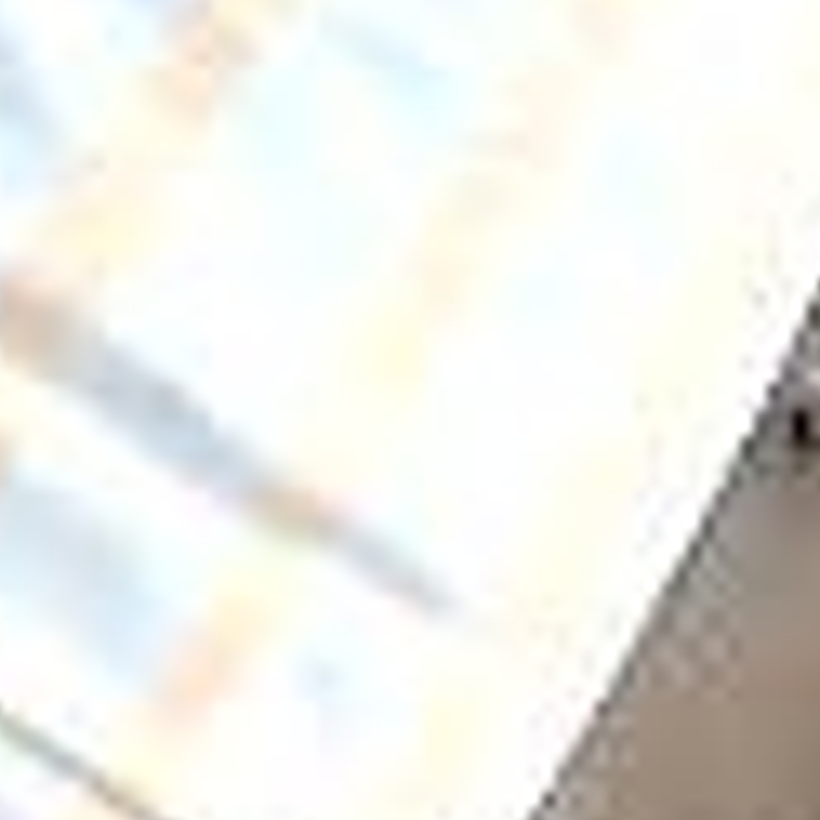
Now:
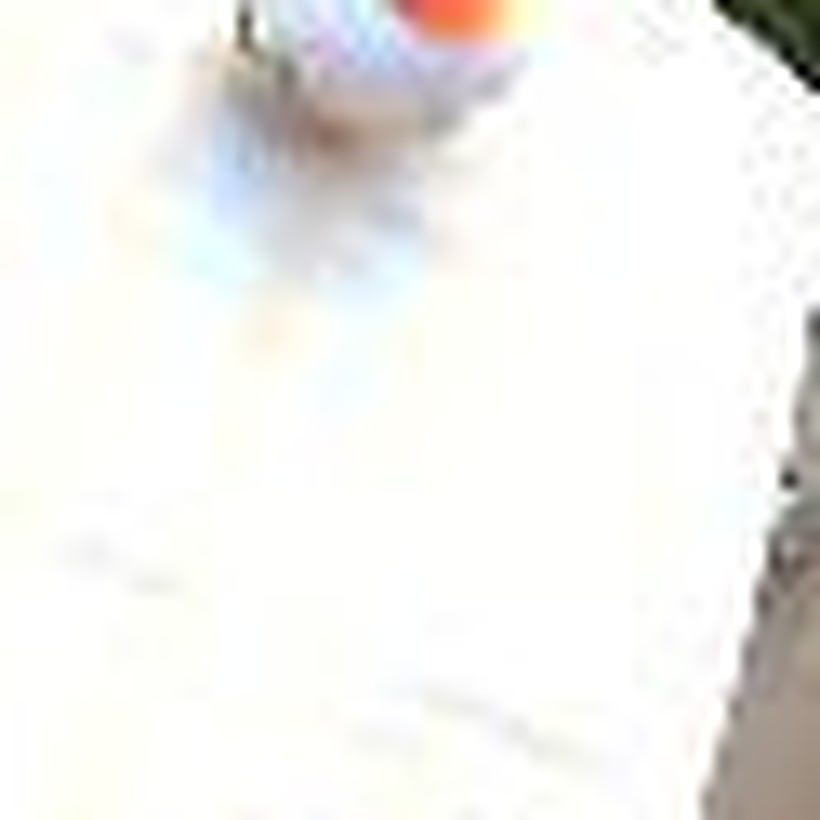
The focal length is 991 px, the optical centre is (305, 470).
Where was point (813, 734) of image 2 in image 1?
[807, 645]
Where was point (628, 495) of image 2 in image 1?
[572, 30]
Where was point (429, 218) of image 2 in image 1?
out of view
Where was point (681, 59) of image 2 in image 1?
out of view
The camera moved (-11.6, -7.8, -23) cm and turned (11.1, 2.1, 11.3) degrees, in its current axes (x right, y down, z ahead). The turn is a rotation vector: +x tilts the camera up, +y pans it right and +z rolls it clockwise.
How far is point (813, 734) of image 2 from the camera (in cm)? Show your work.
Same point in image 1: (807, 645)
Lens distortion: too large to triangulate
Depth by eye ≈ 151.3 cm
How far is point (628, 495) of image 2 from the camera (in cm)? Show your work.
Same point in image 1: (572, 30)
Lens distortion: too large to triangulate
Depth by eye ≈ 45.3 cm
